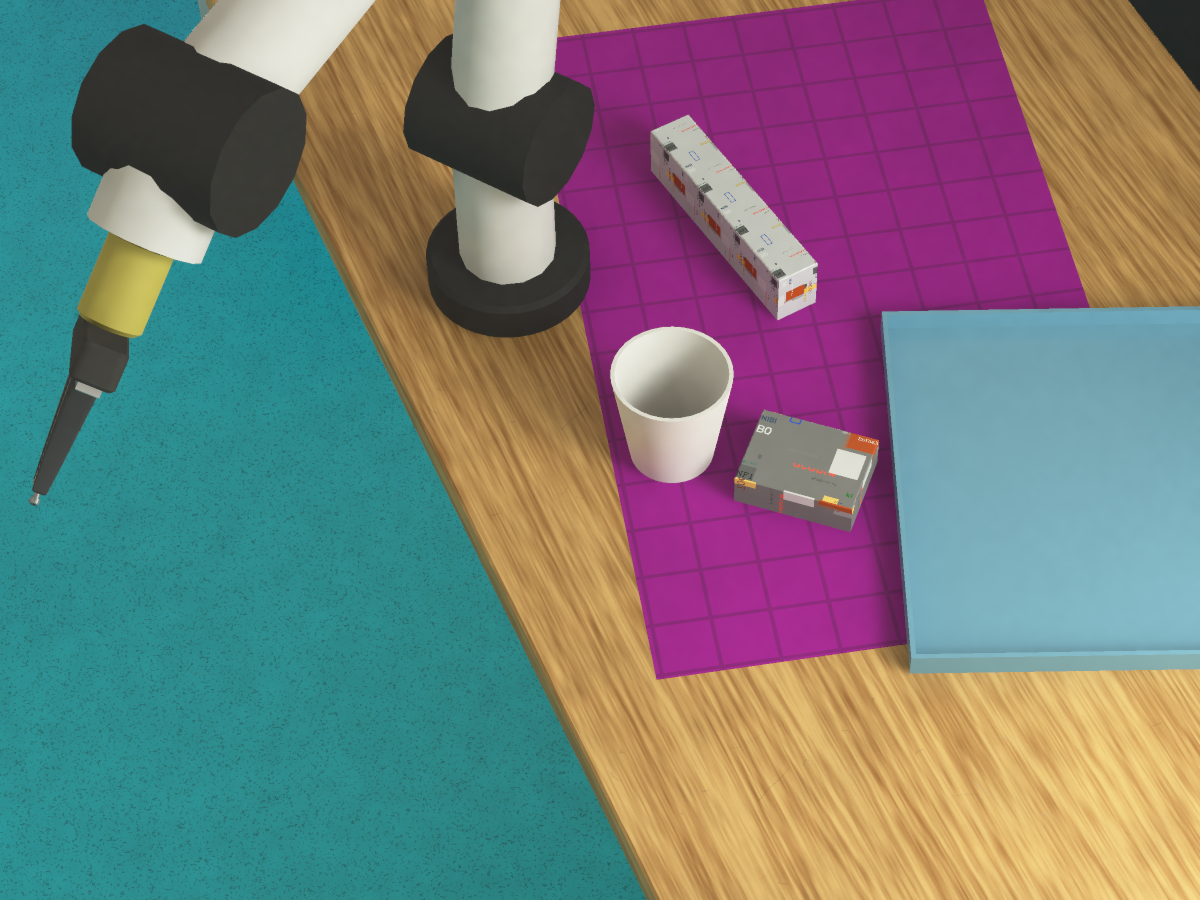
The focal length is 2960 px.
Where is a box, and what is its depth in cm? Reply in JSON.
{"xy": [733, 217], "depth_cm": 223.6}
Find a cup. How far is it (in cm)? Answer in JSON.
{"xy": [671, 390], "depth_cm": 215.3}
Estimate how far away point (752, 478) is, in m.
2.105
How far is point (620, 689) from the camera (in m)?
2.030
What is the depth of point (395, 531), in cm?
316.3
